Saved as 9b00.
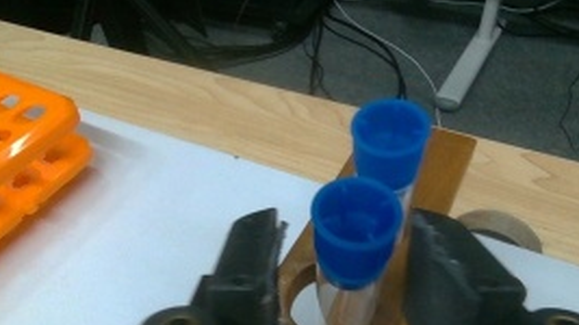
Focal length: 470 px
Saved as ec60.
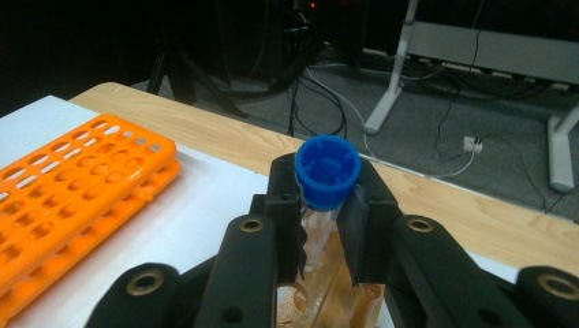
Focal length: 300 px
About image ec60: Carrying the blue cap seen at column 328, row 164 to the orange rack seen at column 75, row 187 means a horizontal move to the left in the frame.
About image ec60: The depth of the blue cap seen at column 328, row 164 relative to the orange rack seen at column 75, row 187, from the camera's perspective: closer.
